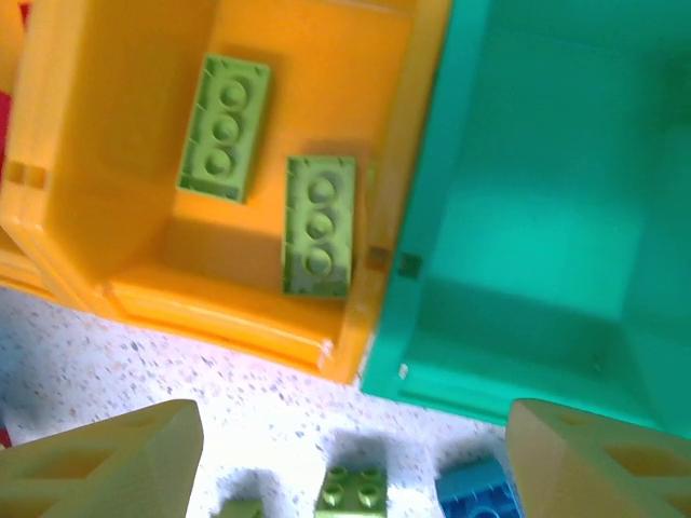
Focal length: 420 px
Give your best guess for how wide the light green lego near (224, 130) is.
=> about 3.3 centimeters
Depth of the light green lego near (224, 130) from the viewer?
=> about 19.6 centimeters
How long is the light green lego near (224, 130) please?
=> about 6.3 centimeters
